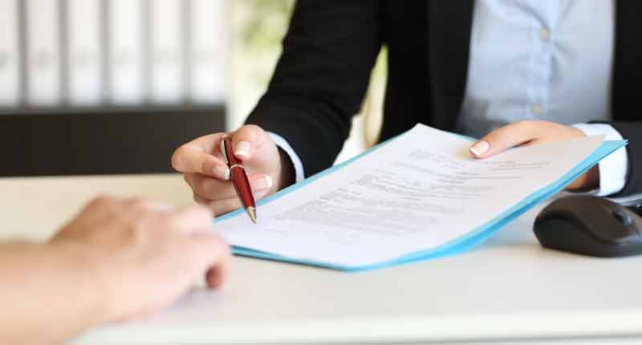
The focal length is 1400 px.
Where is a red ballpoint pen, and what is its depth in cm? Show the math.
Location: (238, 178)
Opposite edges: (223, 138), (255, 222)
Size in the image = √((255 - 223)² + (222 - 138)²) = 90 px
True size ≈ 8.3 cm
Distance from the camera = focal length × true size / size in the image = 1400 × 8.3 / 90 = 129.1 cm
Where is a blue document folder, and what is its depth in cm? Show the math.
Location: (446, 247)
Opposite edges: (234, 253), (626, 141)
Size in the image = √((626 - 234)² + (253 - 141)²) = 408 px
True size ≈ 34.0 cm
Distance from the camera = focal length × true size / size in the image = 1400 × 34.0 / 408 = 116.7 cm
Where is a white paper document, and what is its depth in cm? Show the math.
Location: (401, 199)
Opposite edges: (231, 241), (600, 141)
Size in the image = √((600 - 231)² + (241 - 141)²) = 382 px
True size ≈ 33.8 cm
Distance from the camera = focal length × true size / size in the image = 1400 × 33.8 / 382 = 123.9 cm
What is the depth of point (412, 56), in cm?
193.2
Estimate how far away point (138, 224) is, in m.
0.985
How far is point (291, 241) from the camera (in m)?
1.171
